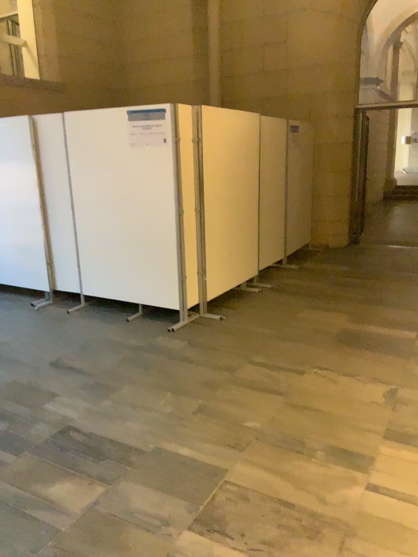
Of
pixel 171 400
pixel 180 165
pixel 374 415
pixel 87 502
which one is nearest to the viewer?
pixel 87 502

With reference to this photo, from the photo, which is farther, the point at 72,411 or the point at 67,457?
the point at 72,411

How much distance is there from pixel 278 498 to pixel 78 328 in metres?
2.66

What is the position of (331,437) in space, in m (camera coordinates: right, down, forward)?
(0.66, 0.89, 2.50)

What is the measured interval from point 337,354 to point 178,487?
1.82m

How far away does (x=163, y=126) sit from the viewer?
3.91m

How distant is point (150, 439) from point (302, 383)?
3.71 feet

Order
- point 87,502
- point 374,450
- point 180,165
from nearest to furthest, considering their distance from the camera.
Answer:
1. point 87,502
2. point 374,450
3. point 180,165

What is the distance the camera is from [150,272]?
4344 mm

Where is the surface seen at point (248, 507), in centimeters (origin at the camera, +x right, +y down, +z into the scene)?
(18, 103, 202)

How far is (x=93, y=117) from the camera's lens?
423cm

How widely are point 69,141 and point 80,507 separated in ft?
11.2

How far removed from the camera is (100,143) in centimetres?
426

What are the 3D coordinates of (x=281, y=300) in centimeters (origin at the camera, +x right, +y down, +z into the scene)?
(76, 29, 481)

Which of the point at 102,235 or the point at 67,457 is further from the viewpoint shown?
the point at 102,235

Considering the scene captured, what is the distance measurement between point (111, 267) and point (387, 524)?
3342 millimetres

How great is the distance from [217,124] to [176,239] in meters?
1.20

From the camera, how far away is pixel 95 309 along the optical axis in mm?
4680

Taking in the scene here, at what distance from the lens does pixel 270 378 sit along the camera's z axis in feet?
10.5

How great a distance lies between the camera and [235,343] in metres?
3.80

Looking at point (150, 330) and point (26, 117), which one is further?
point (26, 117)

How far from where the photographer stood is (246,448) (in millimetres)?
2424

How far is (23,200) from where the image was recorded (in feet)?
16.1
